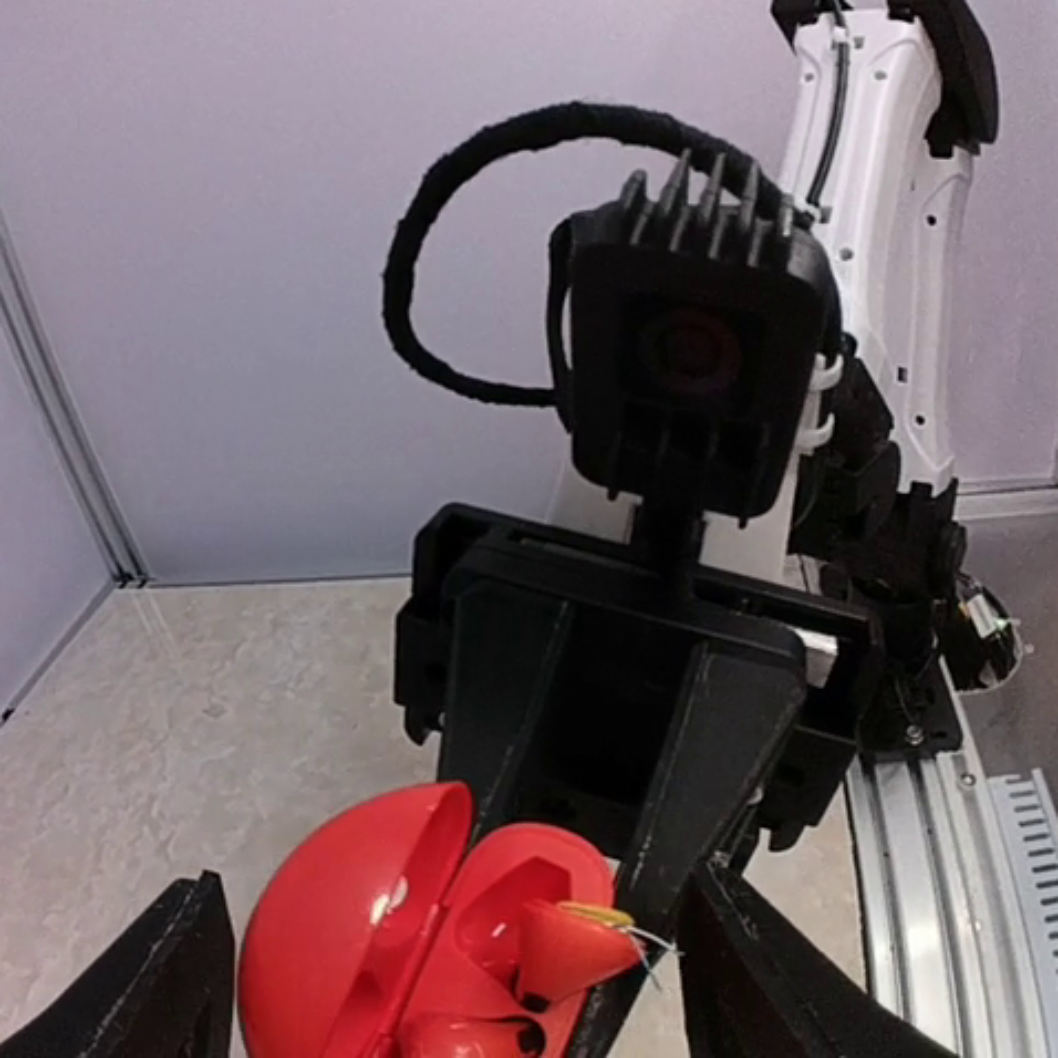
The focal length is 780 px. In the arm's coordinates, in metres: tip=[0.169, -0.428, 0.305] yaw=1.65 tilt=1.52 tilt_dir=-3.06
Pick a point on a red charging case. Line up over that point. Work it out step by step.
Red charging case: at (384, 926)
Going straight down, the gripper lands at: (451, 915)
Gap right in the picture ≈ -0.005 m
Gap up in the picture ≈ -0.010 m
Picture right, in the arm's axes = (cos(yaw), sin(yaw)) = (cos(1.65), sin(1.65)) = (-0.079, 0.997)
Picture up, in the arm's axes = (-sin(yaw), cos(yaw)) = (-0.997, -0.079)
Move = gap right · picture right + gap up · picture up = -0.005 · (-0.079, 0.997) + (-0.010) · (-0.997, -0.079) = (0.010, -0.004) m
New position = tip + move = (0.169, -0.428) + (0.010, -0.004) = (0.179, -0.432) m
Length of the move = √(0.010² + (-0.004)²) = 0.011 m
Lined up already (within 0.02 m)? 0.011 < 0.02, so yes
